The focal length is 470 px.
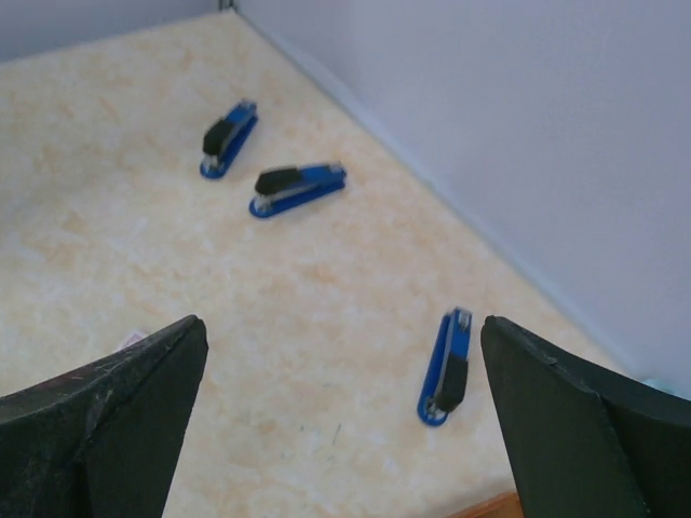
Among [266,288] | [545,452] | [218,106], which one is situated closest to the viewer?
[545,452]

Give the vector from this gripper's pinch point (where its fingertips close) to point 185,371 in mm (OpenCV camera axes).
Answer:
(-44, 10, -20)

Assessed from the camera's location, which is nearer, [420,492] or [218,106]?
[420,492]

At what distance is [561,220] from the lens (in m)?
0.64

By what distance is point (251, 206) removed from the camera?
659 millimetres

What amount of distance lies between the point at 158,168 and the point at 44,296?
22.7cm

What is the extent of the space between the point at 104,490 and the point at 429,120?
0.72m

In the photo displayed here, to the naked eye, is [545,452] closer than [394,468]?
Yes

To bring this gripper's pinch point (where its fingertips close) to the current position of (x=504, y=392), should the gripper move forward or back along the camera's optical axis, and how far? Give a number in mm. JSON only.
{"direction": "back", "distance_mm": 23}

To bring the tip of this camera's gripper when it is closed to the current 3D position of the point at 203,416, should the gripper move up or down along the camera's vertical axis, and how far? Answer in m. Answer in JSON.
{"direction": "down", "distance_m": 0.145}

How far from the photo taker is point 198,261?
59.7 cm

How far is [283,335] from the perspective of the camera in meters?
0.57

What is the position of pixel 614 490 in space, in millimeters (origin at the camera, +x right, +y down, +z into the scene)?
(44, 37, 73)

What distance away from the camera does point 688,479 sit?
5.7 cm

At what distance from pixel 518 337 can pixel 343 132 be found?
711mm

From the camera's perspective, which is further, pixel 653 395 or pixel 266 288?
pixel 266 288

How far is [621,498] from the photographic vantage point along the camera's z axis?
0.07 meters

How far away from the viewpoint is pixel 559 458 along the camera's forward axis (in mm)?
92

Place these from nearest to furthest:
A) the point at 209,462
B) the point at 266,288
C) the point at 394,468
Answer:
1. the point at 209,462
2. the point at 394,468
3. the point at 266,288

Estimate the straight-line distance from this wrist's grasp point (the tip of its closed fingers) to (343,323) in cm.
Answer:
44.8

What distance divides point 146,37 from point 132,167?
0.31 m

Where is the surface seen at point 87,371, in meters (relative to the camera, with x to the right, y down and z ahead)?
(-0.053, 0.023, 0.097)

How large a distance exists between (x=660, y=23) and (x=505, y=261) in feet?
1.17

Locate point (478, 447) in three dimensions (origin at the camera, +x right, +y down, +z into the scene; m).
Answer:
(0.157, 0.221, 0.541)

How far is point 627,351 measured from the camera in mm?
658

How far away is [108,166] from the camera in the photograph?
648 millimetres
